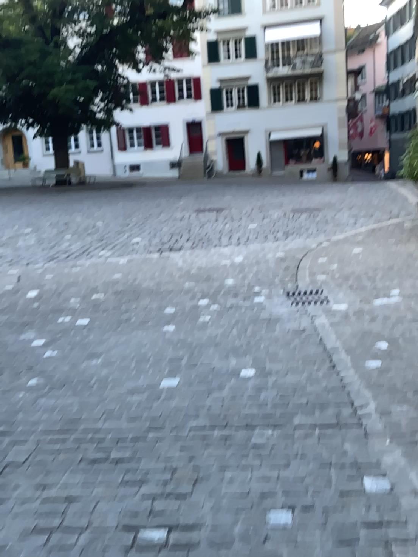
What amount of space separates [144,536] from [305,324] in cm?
272

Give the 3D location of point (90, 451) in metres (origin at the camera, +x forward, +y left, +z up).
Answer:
(2.83, 0.55, -0.80)

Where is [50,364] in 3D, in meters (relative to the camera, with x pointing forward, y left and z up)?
(4.04, 1.05, -0.56)

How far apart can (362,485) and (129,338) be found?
2.46 metres

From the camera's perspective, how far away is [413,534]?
2.13 metres

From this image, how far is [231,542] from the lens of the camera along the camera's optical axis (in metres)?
2.14

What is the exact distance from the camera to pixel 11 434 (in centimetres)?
305

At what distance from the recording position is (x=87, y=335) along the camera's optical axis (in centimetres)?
465

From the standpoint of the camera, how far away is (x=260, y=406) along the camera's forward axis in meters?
3.25

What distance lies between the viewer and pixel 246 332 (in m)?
4.56

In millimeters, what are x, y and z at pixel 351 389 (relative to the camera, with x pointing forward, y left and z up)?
(3379, -785, -612)

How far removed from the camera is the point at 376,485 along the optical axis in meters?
2.44

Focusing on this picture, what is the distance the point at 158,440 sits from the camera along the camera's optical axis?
291 centimetres

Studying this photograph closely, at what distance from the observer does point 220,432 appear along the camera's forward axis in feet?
9.75
